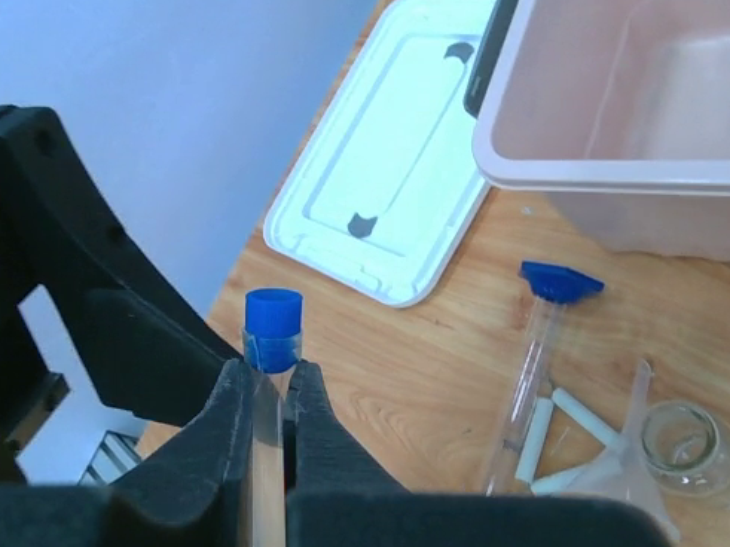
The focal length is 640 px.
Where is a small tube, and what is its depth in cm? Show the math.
Position in the image: (567, 402)
Endpoints: (555, 393), (613, 441)
Span in the image = sqrt((613 - 555)^2 + (441 - 393)^2) = 75 px
True span ≈ 4.4 cm
Distance = focal length * true span / span in the image = 640 * 4.4 / 75 = 37.5 cm
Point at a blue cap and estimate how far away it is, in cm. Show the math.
Position in the image: (562, 286)
Endpoints: (519, 271), (591, 295)
Span in the image = sqrt((591 - 519)^2 + (295 - 271)^2) = 76 px
True span ≈ 4.7 cm
Distance = focal length * true span / span in the image = 640 * 4.7 / 76 = 39.6 cm
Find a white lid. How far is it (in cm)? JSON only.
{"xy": [382, 191], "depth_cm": 58.0}
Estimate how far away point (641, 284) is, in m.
0.407
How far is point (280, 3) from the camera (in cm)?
67.7
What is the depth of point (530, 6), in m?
0.359
